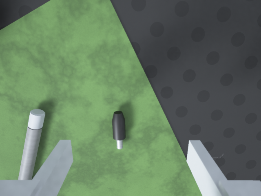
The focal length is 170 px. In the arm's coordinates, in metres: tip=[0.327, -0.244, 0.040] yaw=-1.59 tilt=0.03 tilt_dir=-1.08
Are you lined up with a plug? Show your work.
Plug: at (118, 128)
Spot straight below the gripper: (128, 118)
Offset right in the picture: about -0.009 m
Offset up in the picture: about -0.003 m
Picture right, in the arm's axes = (cos(yaw), sin(yaw)) = (cos(-1.59), sin(-1.59)) = (-0.019, -1.000)
Picture up, in the arm's axes = (-sin(yaw), cos(yaw)) = (1.000, -0.019)
Move = offset right * picture right + offset up * picture up = -0.009 * (-0.019, -1.000) + (-0.003) * (1.000, -0.019) = (-0.003, 0.009) m
New position = tip + move = (0.327, -0.244) + (-0.003, 0.009) = (0.324, -0.235) m
Length of the move = sqrt((-0.003)^2 + 0.009^2) = 0.009 m
Lined up (within 0.02 m)? 0.009 < 0.02, so yes
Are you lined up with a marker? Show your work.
Marker: at (31, 144)
Spot straight below the gripper: (128, 118)
Offset right in the picture: about -0.082 m
Offset up in the picture: about -0.018 m
Picture right, in the arm's axes = (cos(yaw), sin(yaw)) = (cos(-1.59), sin(-1.59)) = (-0.019, -1.000)
Picture up, in the arm's axes = (-sin(yaw), cos(yaw)) = (1.000, -0.019)
Move = offset right * picture right + offset up * picture up = -0.082 * (-0.019, -1.000) + (-0.018) * (1.000, -0.019) = (-0.016, 0.082) m
New position = tip + move = (0.327, -0.244) + (-0.016, 0.082) = (0.311, -0.162) m
Length of the move = sqrt((-0.016)^2 + 0.082^2) = 0.084 m
Lined up (within 0.02 m)? 0.084 >= 0.02, so no
